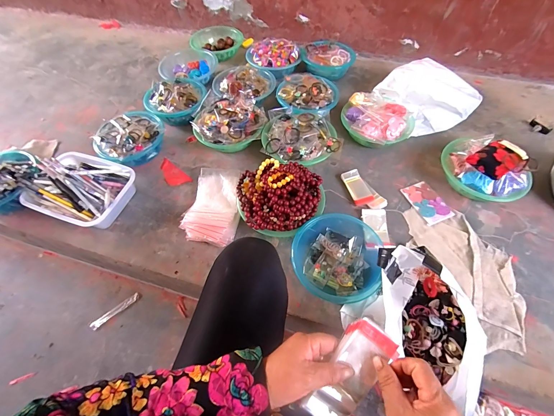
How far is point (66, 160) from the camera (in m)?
0.763
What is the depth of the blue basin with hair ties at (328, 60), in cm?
118.2
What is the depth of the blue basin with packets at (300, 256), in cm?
70.6
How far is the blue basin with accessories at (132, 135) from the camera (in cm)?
93.4
